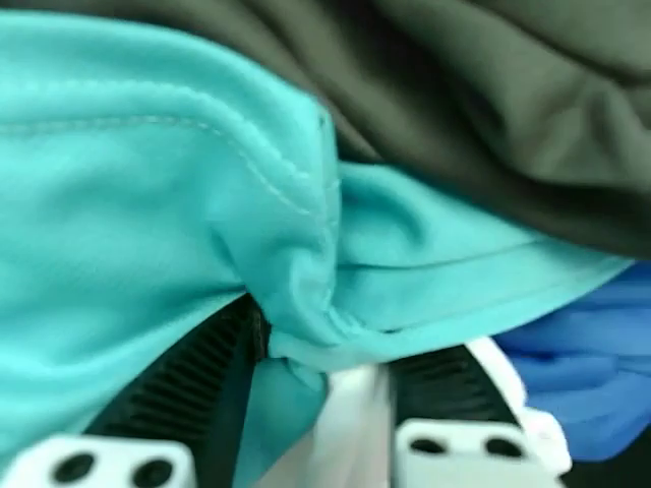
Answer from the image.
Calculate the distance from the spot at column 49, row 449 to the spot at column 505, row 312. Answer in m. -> about 0.092 m
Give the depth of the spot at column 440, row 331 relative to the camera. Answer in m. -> about 0.102 m
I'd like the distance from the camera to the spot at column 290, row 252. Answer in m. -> about 0.101 m
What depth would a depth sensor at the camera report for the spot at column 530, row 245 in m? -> about 0.107 m
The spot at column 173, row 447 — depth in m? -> about 0.074 m
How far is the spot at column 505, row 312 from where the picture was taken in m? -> about 0.105 m
